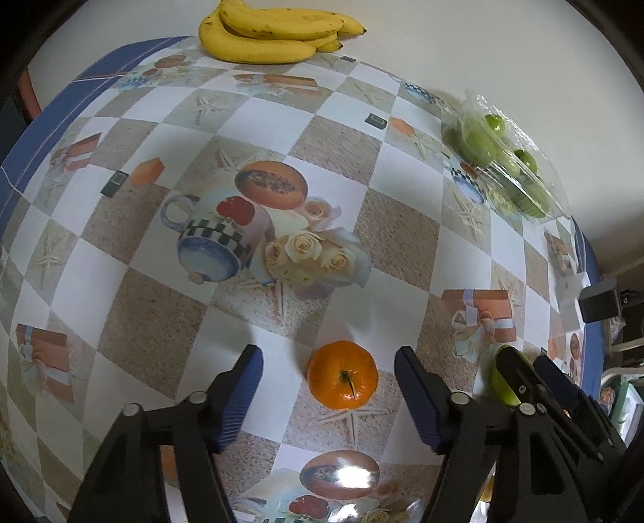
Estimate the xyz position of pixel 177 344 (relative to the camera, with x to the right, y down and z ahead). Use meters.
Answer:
(-0.086, 0.035, 0.121)

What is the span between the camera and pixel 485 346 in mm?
168

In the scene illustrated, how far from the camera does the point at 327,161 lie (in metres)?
0.17

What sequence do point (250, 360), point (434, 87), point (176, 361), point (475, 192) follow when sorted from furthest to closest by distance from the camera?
point (434, 87) > point (475, 192) > point (176, 361) > point (250, 360)

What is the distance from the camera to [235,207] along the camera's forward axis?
0.489 ft

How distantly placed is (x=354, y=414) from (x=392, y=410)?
0.03 m

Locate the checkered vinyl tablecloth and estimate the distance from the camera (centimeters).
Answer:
(133, 250), 12.6 centimeters

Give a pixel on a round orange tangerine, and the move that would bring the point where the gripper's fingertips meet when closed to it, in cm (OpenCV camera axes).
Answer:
(342, 374), offset (0.8, 0.8, -1.9)

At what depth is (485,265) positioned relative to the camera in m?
0.19

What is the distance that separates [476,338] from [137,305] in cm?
24.1

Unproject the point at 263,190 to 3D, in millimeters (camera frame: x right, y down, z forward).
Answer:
(-43, -63, 156)

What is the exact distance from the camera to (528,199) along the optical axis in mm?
207

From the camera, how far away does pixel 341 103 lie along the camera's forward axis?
201 mm

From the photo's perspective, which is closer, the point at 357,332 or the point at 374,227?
the point at 357,332

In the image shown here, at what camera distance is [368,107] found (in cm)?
20.9

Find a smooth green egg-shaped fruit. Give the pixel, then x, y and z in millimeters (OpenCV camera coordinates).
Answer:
(497, 380), at (131, 75, 146)

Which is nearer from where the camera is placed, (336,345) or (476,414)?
(476,414)

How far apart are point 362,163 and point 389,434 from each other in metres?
0.20

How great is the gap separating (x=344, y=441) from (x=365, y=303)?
88 millimetres

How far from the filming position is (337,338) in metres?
0.14
